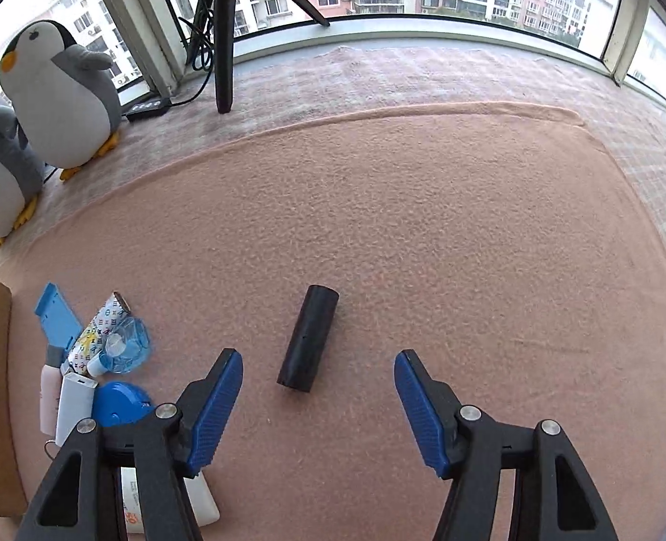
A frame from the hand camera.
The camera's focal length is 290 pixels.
The point at (111, 365) nearer to the lens than the point at (111, 291)? Write 1 for yes and 0 for no. -> 1
The point at (388, 473) nearer to the lens than the point at (183, 93)? Write 1 for yes and 0 for no. -> 1
The point at (363, 206) nearer to the lens than the point at (384, 125)? Write 1 for yes and 0 for no. -> 1
Can you tell how far the point at (279, 124) is from the camera? Answer in a sentence. -> That's 0.220 meters.
How far is the point at (279, 124) away from the point at (384, 125)? Tell me briefly. -> About 0.086 meters apart.
